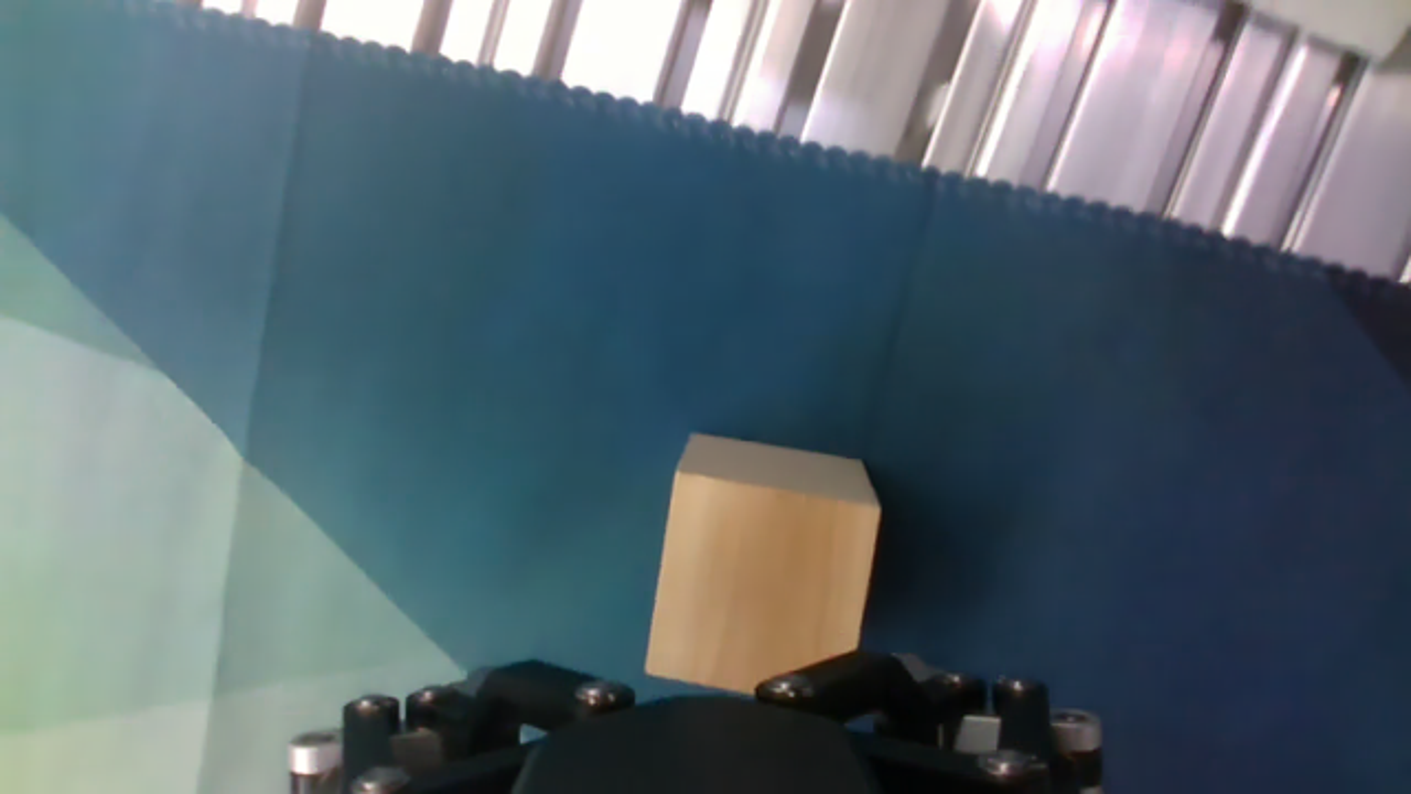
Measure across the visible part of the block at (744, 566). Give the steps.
Physical span ≈ 5.9 cm
Endpoints: (664, 553), (866, 587)
Apparent span = √((866 − 664)² + (587 − 553)²) = 205 px
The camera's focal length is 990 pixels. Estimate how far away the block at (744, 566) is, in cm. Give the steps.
Distance = focal length × physical span / apparent span = 990 × 5.9 / 205 = 28.5 cm
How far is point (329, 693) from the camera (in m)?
0.363
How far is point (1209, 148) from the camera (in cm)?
32.1
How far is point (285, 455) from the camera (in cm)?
35.1
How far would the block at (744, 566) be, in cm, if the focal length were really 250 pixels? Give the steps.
Distance = focal length × physical span / apparent span = 250 × 5.9 / 205 = 7.2 cm
